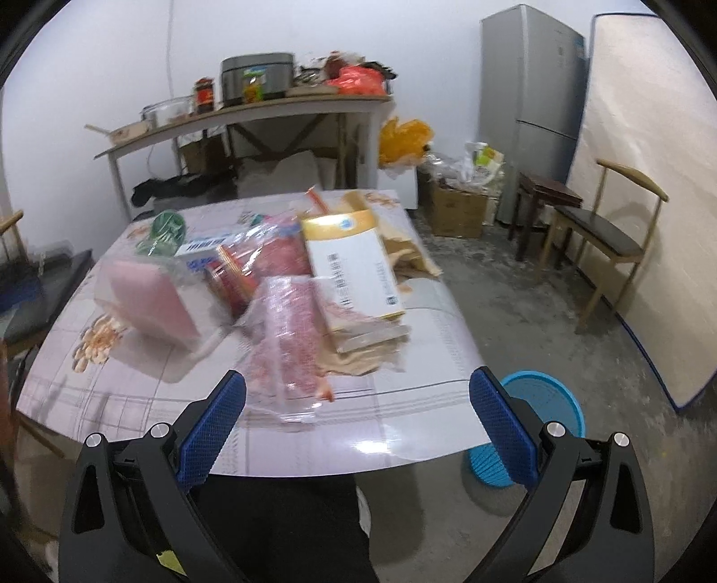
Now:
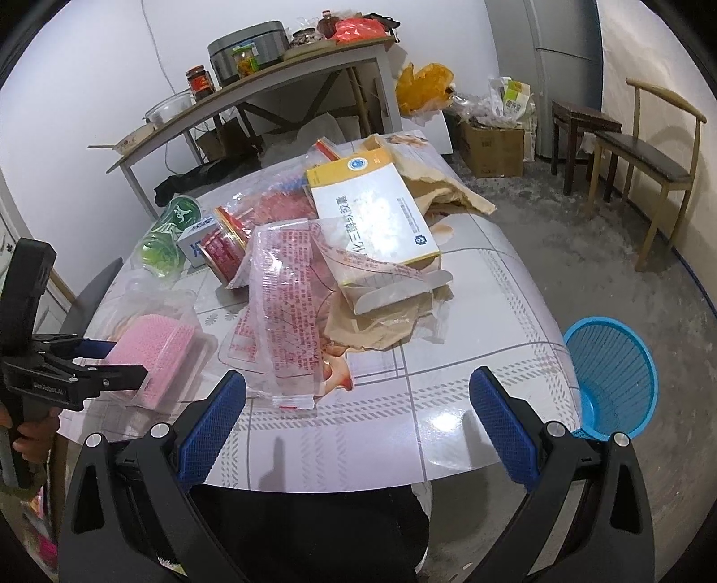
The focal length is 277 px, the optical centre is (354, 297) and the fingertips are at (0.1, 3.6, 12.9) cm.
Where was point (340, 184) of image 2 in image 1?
[332, 242]
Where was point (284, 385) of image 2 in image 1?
[291, 405]
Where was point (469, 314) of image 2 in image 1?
[422, 356]
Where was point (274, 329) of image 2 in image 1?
[285, 361]
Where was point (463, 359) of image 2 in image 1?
[417, 386]
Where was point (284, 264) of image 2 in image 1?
[293, 311]
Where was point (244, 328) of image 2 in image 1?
[257, 359]
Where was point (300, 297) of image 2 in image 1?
[305, 337]
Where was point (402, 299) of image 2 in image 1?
[376, 343]
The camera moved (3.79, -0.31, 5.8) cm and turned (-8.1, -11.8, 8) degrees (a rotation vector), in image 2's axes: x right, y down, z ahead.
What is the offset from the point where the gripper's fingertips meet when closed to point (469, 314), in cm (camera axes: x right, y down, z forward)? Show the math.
In image 1: (422, 356)
Lens distortion: too large to triangulate
Depth ~ 17.1 cm
Right of the camera ~ 7.6 cm
Down from the camera ~ 1.1 cm
From the fingertips = (right, down, depth) - fingertips = (7.6, 1.1, 17.1) - (0.1, 3.6, 12.9) = (7.5, -2.5, 4.2) cm
Would the fingertips close on that exact spot? no
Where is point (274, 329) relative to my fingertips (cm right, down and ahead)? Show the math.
In image 1: (285, 361)
Lens distortion: small
Corrected for the turn = (285, 361) rotated by (8.1, 11.8, -8) degrees = (351, 324)
Disparity in x = 351 - 274 = 77 px
Pixels from centre = 351 - 354 = -3 px
Depth = (focal length * move right - pixels from centre * move ahead) / disparity = (277 * 3.79 - (-3) * 5.8) / 77 = (1049.83 - (-17.4)) / 77 = 1067.23 / 77 = 13.9 cm
Right of the camera ~ -4.2 cm
Down from the camera ~ 1.7 cm
From the fingertips = (right, down, depth) - fingertips = (-4.2, 1.7, 13.9) - (0.1, 3.6, 12.9) = (-4.3, -1.9, 1.0) cm
Would the fingertips close on that exact spot? maybe
